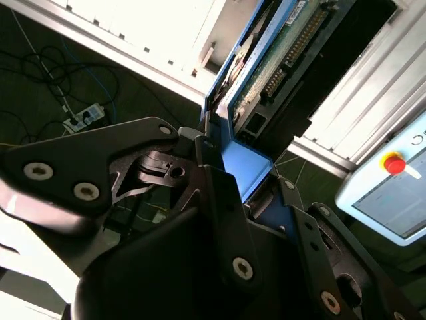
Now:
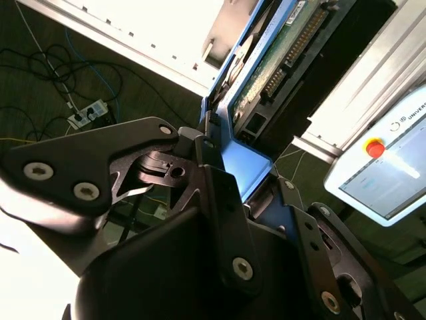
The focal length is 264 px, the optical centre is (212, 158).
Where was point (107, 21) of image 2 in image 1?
[95, 21]
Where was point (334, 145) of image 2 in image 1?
[347, 158]
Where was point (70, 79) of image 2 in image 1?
[65, 82]
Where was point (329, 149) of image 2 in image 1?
[341, 163]
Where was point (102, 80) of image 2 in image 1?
[98, 83]
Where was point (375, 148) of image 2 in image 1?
[394, 163]
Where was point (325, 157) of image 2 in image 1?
[337, 171]
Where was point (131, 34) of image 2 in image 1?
[122, 36]
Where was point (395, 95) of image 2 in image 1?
[417, 105]
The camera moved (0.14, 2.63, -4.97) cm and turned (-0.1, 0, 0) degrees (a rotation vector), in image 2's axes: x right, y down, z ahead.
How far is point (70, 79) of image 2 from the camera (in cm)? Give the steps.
In image 1: (65, 82)
Lens distortion: small
Without the rotation = (65, 82) rotated by (0.1, 0, 0) degrees = (65, 82)
Parallax in x = 65 - 70 = -5 px, too small to triangulate
Depth by eye ~ 130.6 cm
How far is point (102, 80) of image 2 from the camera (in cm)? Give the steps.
In image 1: (98, 83)
Lens distortion: small
Without the rotation = (98, 83) rotated by (0.1, 0, 0) degrees = (98, 83)
Parallax in x = 98 - 102 = -4 px, too small to triangulate
Depth by eye ~ 130.5 cm
